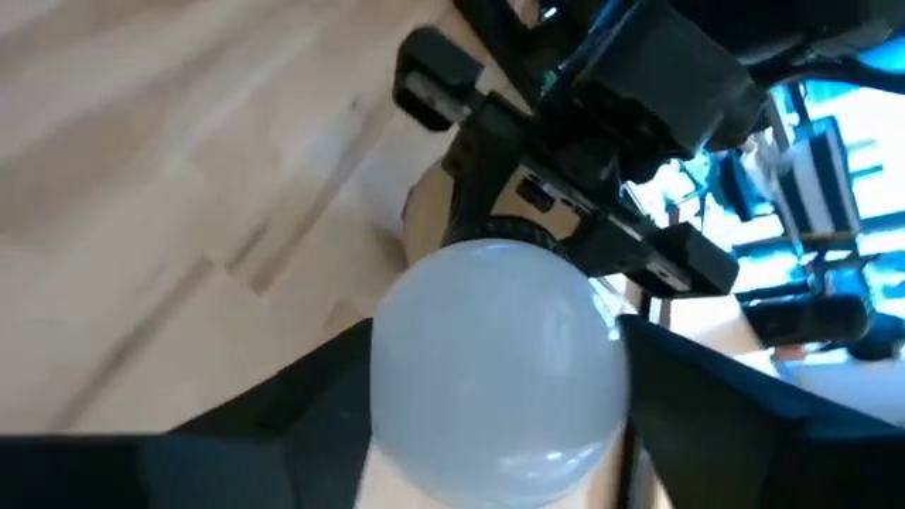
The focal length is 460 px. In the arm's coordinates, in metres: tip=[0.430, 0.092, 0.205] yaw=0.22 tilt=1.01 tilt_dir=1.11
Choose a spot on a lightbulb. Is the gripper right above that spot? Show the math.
Lightbulb: at (498, 371)
Spot straight below the gripper: (505, 333)
Gap right in the picture: about -0.020 m
Gap up in the picture: about -0.012 m
Picture right, in the arm's axes = (cos(yaw), sin(yaw)) = (cos(0.22), sin(0.22)) = (0.976, 0.218)
Picture up, in the arm's axes = (-sin(yaw), cos(yaw)) = (-0.218, 0.976)
Move = gap right * picture right + gap up * picture up = -0.020 * (0.976, 0.218) + (-0.012) * (-0.218, 0.976) = (-0.017, -0.016) m
New position = tip + move = (0.430, 0.092) + (-0.017, -0.016) = (0.413, 0.076) m
Distance to move = sqrt((-0.017)^2 + (-0.016)^2) = 0.023 m
Lined up (within 0.02 m)? 0.023 >= 0.02, so no
